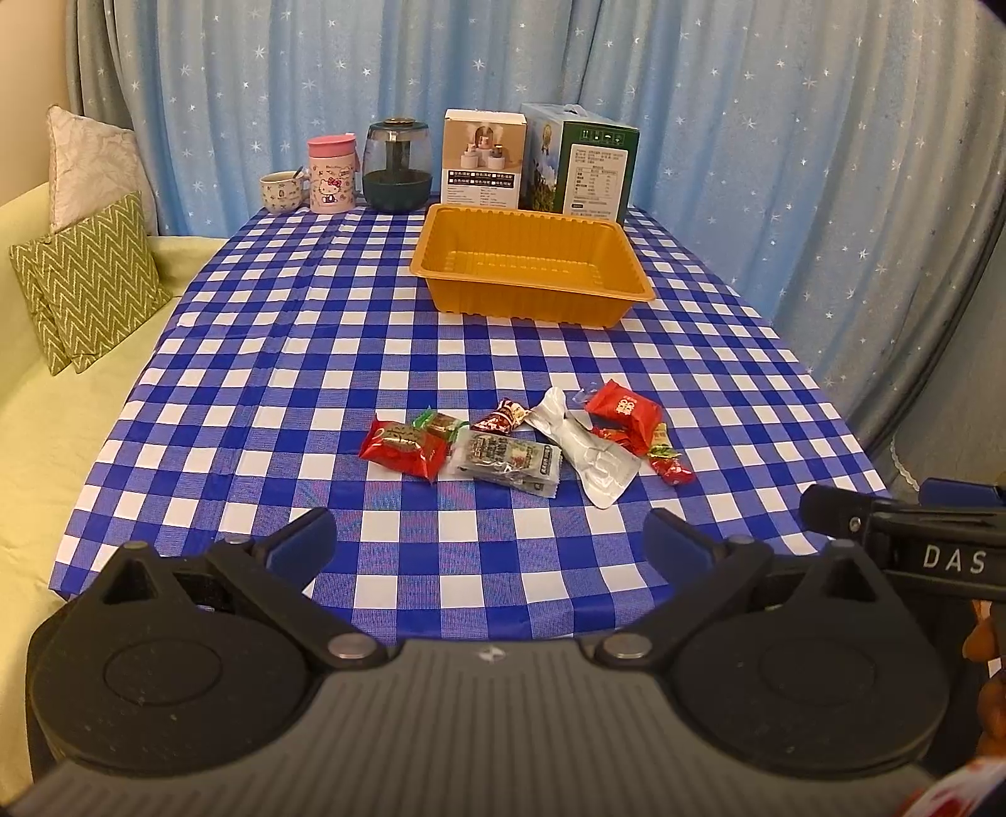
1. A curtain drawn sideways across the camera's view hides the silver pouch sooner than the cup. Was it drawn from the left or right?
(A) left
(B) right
B
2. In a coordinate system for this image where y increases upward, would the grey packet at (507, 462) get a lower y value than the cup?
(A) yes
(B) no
A
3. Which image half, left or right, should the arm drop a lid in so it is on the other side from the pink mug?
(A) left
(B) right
B
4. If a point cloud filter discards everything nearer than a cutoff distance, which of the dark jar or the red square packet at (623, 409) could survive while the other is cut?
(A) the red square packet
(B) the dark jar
B
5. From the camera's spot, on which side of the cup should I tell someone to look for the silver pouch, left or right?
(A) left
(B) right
B
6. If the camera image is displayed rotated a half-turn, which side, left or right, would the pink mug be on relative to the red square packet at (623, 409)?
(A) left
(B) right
B
